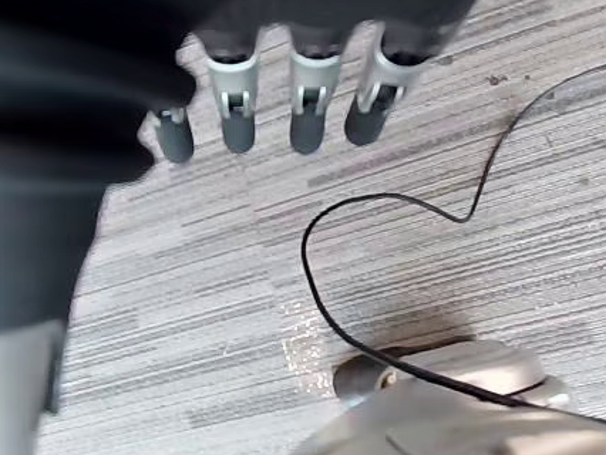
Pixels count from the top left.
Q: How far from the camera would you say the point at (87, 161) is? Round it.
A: approximately 0.09 meters
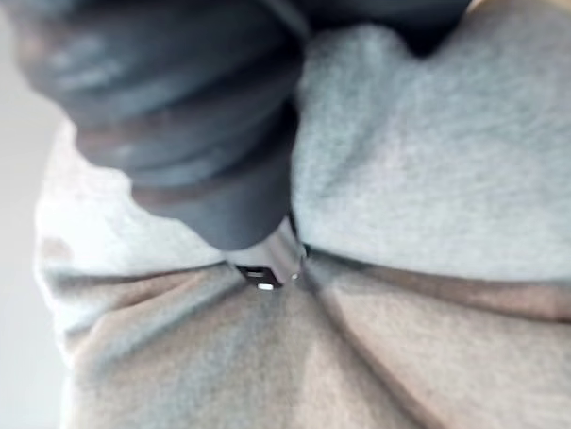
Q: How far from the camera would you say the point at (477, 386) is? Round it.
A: approximately 0.06 meters
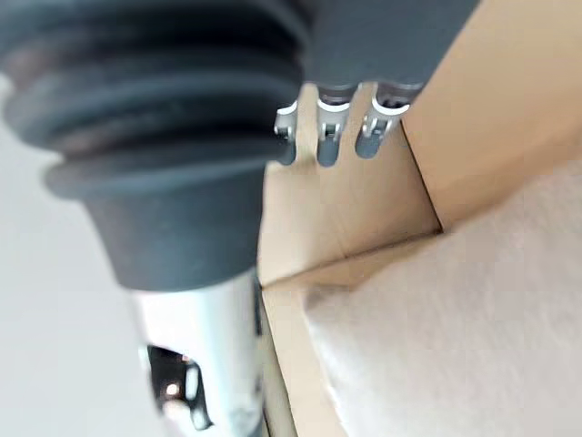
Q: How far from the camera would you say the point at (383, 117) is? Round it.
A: approximately 0.14 meters
